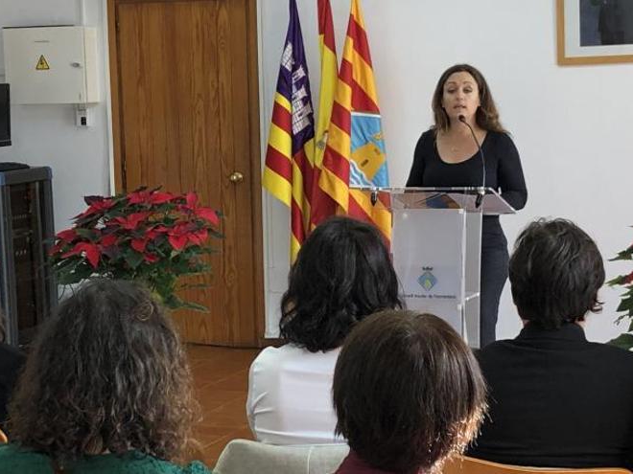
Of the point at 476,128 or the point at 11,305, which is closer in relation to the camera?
the point at 476,128

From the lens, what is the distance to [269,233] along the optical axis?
6288mm

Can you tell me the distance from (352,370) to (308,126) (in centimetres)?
464

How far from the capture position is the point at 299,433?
2.27 meters

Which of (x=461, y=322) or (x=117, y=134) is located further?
(x=117, y=134)

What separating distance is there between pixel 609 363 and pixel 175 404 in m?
0.90

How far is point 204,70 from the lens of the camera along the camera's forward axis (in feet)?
20.7

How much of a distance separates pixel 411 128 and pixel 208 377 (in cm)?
173

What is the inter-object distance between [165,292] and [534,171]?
2.81 m

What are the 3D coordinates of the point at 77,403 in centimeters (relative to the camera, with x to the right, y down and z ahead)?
(-34, 24, 156)

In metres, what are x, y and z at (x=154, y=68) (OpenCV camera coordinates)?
(-0.95, -1.00, 6.43)

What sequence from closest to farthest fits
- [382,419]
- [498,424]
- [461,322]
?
1. [382,419]
2. [498,424]
3. [461,322]

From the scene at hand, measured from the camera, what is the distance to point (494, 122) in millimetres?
4322

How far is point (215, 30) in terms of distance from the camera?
6.25 metres

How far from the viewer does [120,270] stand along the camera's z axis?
3.30m

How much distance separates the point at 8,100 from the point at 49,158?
1.57 feet

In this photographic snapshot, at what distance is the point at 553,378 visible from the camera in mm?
2084

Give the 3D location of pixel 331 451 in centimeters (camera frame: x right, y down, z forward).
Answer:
(3, 39, 196)

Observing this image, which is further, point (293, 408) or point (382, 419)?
point (293, 408)

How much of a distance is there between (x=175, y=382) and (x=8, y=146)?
5.52 metres

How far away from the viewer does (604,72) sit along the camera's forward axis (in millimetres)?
5460

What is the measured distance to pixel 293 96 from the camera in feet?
19.6

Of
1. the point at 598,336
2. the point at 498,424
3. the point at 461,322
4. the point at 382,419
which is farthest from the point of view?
the point at 598,336
